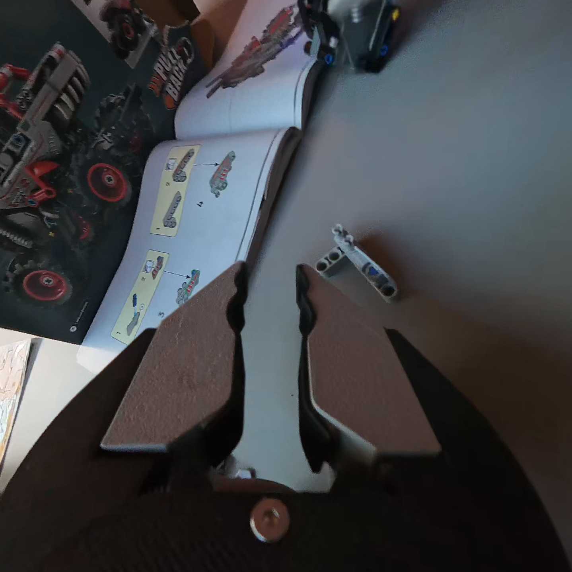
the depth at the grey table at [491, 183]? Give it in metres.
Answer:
0.150
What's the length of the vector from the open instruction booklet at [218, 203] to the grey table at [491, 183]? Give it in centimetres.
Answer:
15.0
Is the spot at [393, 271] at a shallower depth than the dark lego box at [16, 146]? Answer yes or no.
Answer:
yes
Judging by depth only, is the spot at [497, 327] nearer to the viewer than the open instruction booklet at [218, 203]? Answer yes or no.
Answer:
yes
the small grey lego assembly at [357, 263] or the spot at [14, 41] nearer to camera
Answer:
small grey lego assembly at [357, 263]
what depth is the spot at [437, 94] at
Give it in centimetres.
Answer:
18.1
